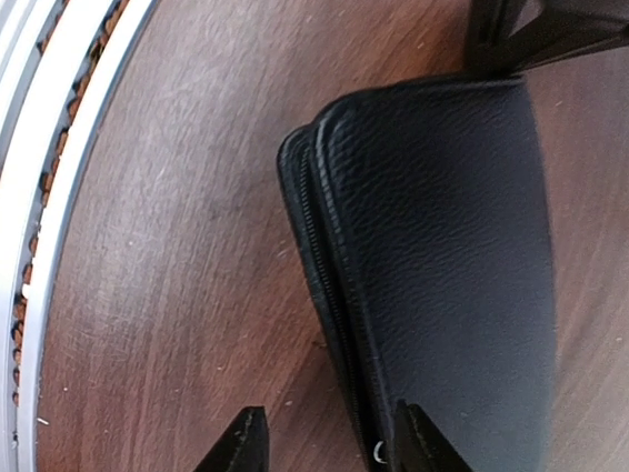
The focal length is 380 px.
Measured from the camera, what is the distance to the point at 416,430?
78 millimetres

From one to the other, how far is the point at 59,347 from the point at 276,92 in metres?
0.151

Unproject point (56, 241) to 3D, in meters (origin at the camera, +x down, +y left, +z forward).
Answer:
(0.003, 0.112, 0.138)

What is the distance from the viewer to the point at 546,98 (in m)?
0.152

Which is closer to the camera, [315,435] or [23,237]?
[23,237]

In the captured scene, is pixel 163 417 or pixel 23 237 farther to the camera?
pixel 163 417

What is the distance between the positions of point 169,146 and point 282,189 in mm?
48

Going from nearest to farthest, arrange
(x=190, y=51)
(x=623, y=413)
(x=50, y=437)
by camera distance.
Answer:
(x=190, y=51)
(x=50, y=437)
(x=623, y=413)

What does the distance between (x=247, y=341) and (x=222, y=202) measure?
0.194 feet

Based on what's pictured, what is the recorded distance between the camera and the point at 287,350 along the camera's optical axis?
157 millimetres

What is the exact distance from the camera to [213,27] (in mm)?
131

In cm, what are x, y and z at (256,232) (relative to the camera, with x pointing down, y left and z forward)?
(-0.1, 2.3, 14.7)

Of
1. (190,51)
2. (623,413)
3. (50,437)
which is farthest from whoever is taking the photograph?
(623,413)

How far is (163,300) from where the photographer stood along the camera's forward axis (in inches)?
5.80

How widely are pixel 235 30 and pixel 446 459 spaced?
155mm

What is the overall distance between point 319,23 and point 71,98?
0.356ft

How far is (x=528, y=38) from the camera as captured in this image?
0.313 feet

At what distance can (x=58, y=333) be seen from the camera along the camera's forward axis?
144 millimetres

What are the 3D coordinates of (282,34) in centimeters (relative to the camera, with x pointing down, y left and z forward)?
(-8.0, 1.3, 13.5)

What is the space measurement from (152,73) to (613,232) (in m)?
0.251

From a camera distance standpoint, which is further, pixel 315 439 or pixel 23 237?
pixel 315 439

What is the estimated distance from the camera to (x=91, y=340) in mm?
146

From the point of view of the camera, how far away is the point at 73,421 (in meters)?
0.152
